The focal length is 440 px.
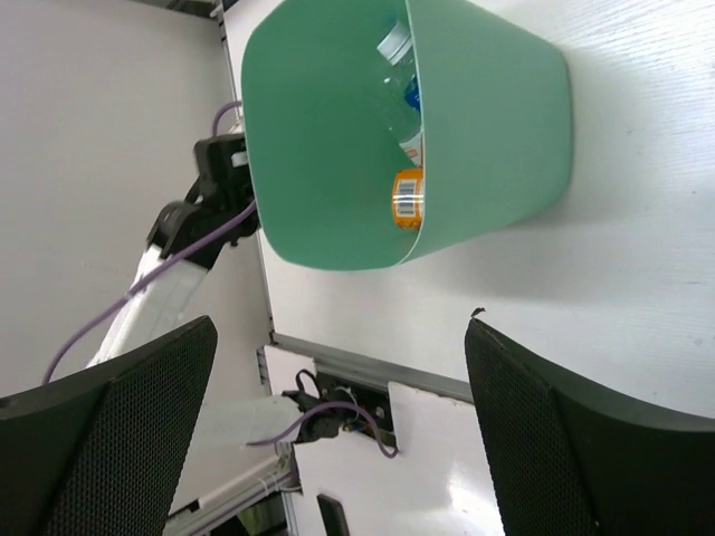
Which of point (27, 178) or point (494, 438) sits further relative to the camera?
point (27, 178)

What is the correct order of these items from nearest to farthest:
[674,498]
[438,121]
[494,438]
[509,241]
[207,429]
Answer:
[674,498]
[494,438]
[438,121]
[509,241]
[207,429]

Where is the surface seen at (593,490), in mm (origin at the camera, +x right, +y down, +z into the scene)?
(37, 34, 67)

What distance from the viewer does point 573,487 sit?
7.3 cm

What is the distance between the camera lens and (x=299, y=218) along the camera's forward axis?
43.0 cm

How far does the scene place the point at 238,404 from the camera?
2.011ft

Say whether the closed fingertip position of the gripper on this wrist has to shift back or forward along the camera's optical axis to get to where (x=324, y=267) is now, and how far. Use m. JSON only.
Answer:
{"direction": "forward", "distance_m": 0.216}

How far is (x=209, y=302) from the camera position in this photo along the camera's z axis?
954 mm

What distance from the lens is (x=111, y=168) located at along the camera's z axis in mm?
807

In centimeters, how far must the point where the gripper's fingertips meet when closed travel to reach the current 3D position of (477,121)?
21.8

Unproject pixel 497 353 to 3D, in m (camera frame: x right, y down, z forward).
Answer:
(0.036, 0.020, 0.113)

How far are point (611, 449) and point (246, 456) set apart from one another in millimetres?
1079

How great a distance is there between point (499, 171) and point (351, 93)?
0.625ft

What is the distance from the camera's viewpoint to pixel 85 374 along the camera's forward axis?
0.09 meters

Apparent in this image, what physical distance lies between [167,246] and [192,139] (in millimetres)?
514

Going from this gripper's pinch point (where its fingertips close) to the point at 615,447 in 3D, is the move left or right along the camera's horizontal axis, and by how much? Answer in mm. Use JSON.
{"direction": "right", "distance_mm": 43}

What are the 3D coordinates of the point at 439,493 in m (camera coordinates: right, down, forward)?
(0.129, 0.346, 0.688)

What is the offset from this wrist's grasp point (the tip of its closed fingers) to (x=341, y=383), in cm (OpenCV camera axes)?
(-2.4, 18.6, 66.4)

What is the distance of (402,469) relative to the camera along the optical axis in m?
0.74

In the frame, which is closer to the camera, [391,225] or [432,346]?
[391,225]

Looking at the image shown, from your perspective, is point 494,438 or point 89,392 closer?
point 89,392

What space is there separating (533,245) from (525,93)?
0.19m

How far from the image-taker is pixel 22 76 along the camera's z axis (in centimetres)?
71.1

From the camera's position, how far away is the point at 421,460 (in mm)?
702

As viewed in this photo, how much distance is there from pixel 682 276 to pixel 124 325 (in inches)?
22.03

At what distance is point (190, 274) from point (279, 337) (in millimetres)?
500

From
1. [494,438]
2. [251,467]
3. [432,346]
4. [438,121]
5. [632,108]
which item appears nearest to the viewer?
[494,438]
